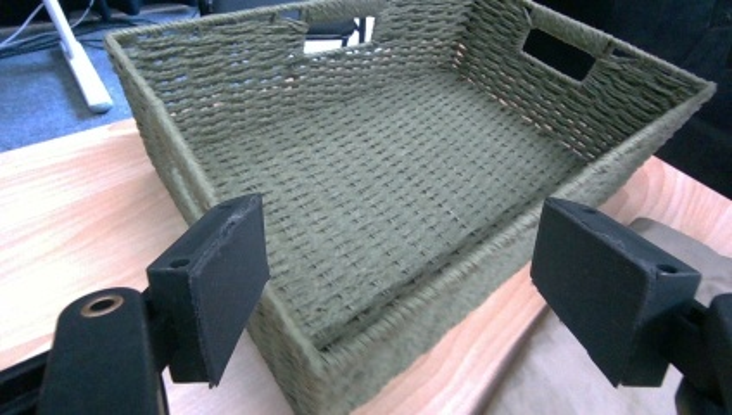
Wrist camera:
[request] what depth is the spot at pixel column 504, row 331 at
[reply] I'd estimate 26.4 cm.
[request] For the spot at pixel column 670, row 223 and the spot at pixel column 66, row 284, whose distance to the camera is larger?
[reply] The spot at pixel column 670, row 223 is further.
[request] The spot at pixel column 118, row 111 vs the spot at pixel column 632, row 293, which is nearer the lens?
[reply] The closer one is the spot at pixel column 632, row 293.
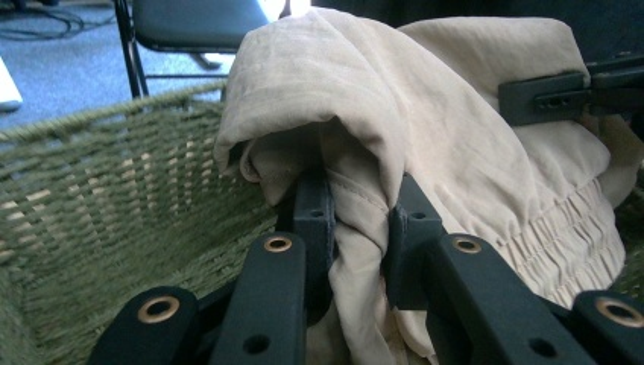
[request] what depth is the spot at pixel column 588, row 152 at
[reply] I'd estimate 18.1 cm.
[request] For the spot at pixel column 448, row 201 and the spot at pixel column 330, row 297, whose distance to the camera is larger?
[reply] The spot at pixel column 448, row 201 is further.
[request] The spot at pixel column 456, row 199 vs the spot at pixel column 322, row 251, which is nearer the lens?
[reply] The closer one is the spot at pixel column 322, row 251.
